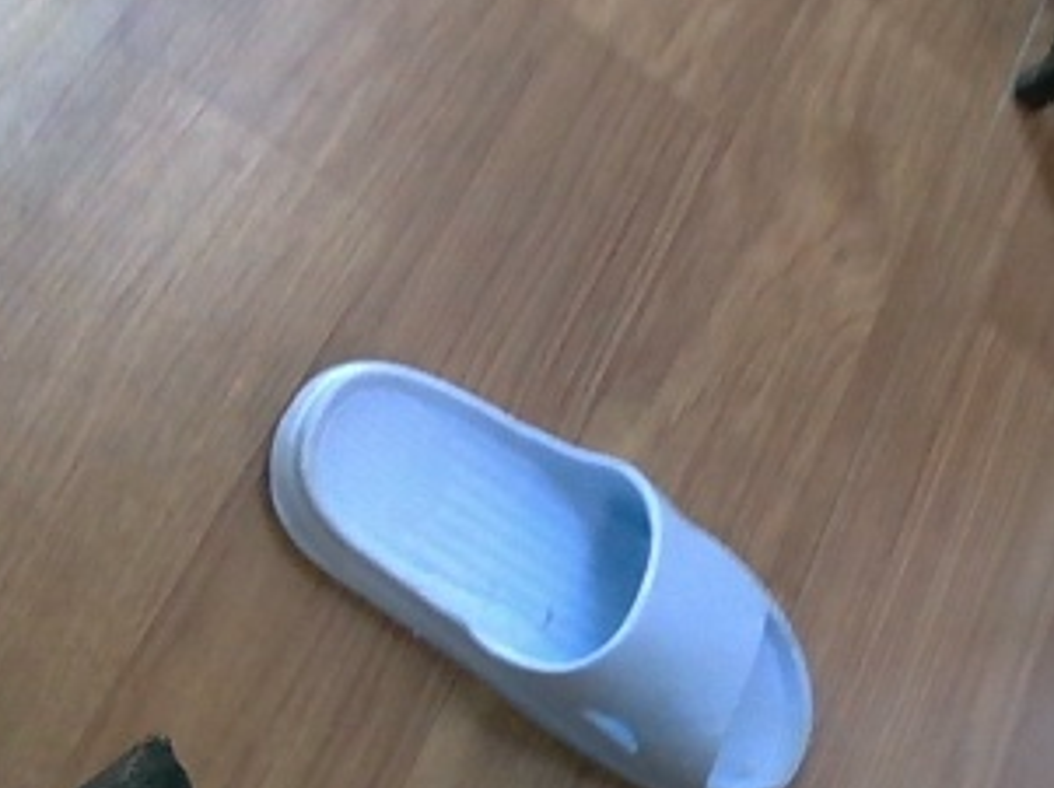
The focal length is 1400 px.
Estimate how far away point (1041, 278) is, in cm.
72.6
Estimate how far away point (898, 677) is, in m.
0.632
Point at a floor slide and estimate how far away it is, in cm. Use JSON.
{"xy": [541, 583], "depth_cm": 53.5}
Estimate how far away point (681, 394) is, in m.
0.598
